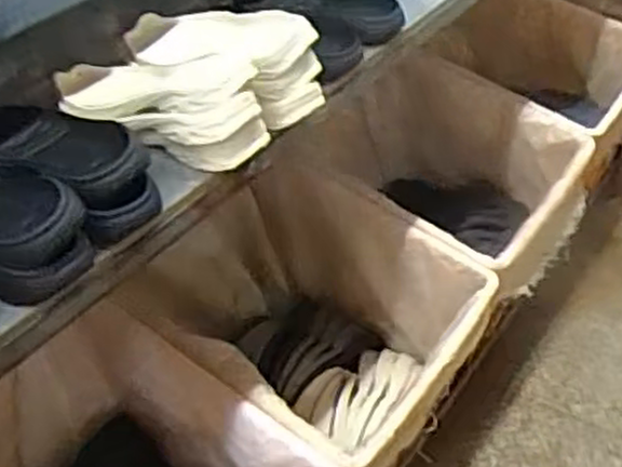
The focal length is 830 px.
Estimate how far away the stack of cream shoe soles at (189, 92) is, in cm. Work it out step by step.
Edge pixels: (58, 102), (321, 88)
True span ≈ 31.4 cm
Span in pixels = √((321 − 58)² + (102 − 88)²) = 263 px
Depth = focal length × true span ÷ span in pixels = 830 × 31.4 ÷ 263 = 99.1 cm
